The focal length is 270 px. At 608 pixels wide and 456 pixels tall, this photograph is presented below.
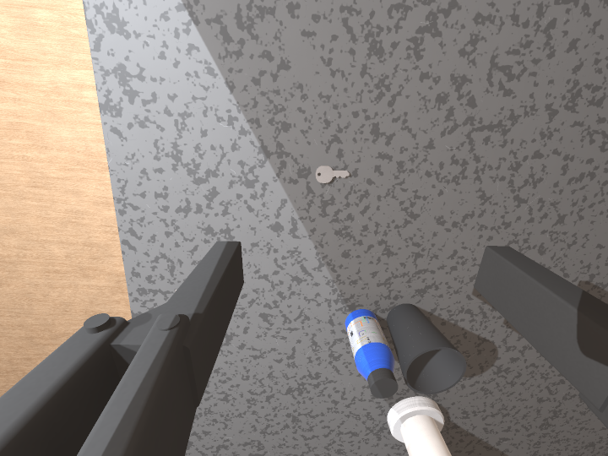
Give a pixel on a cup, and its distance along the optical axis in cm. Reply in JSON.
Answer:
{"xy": [418, 341], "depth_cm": 31.1}

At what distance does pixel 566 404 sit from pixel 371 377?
0.45m

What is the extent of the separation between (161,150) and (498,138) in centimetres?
37.5

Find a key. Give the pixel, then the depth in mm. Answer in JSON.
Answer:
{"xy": [328, 174], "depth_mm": 311}

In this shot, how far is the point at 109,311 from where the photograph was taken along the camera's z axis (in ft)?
4.11

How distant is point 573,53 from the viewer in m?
0.28

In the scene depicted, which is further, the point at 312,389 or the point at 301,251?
the point at 312,389

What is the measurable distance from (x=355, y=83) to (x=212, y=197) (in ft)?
0.65

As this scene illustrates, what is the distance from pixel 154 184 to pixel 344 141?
8.63 inches

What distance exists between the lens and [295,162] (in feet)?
1.01

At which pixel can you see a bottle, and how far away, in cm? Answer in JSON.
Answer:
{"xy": [371, 353], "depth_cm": 31.3}

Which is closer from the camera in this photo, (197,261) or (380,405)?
(197,261)

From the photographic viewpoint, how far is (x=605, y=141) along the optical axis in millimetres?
315

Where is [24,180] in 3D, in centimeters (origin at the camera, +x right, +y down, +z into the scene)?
(-105.5, -18.0, 103.1)

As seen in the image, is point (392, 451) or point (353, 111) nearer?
point (353, 111)

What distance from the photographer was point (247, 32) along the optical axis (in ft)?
0.86

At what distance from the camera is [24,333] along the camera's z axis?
1.27m

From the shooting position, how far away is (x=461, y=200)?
1.093 ft

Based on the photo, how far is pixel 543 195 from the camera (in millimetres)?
336

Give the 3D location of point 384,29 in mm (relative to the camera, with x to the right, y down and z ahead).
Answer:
(79, -193, 267)
